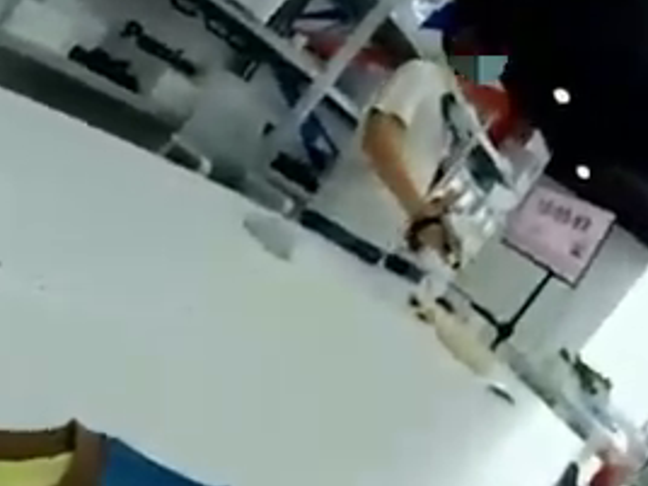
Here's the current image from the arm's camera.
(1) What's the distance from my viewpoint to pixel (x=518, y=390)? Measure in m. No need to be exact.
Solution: Estimated at 1.52 meters.
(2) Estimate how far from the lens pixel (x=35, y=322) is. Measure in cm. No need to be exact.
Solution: 31 centimeters or so.
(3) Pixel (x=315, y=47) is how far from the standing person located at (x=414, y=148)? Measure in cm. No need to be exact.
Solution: That's roughly 142 centimeters.
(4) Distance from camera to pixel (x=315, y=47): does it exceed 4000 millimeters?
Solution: No
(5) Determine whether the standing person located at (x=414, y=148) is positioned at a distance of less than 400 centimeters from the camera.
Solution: Yes
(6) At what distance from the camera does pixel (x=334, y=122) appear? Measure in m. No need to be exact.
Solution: It's roughly 3.50 meters from the lens.
